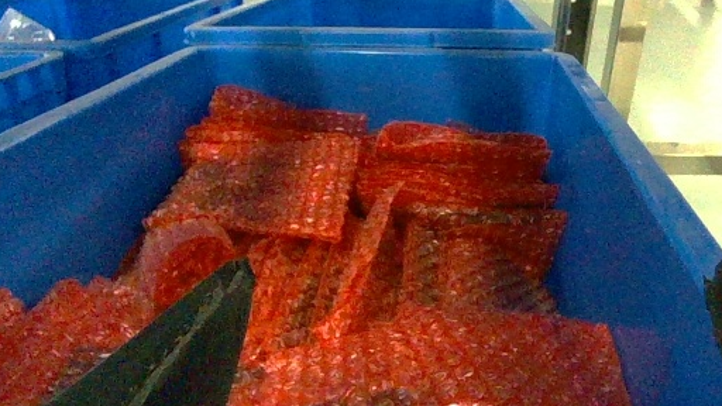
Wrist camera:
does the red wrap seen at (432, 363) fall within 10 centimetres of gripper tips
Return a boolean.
False

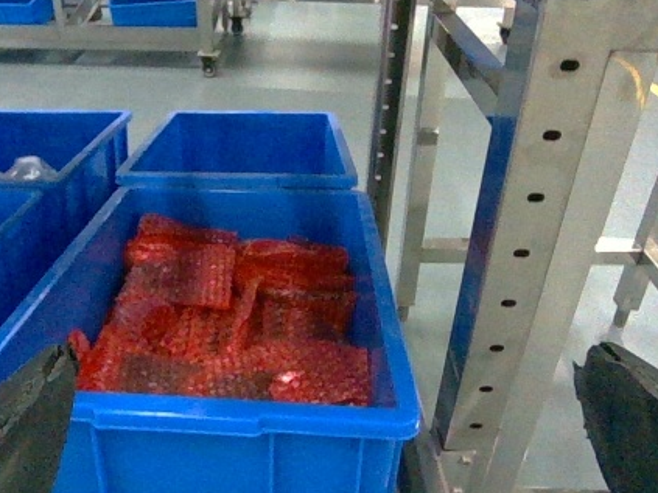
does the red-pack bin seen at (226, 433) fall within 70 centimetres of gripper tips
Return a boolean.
True

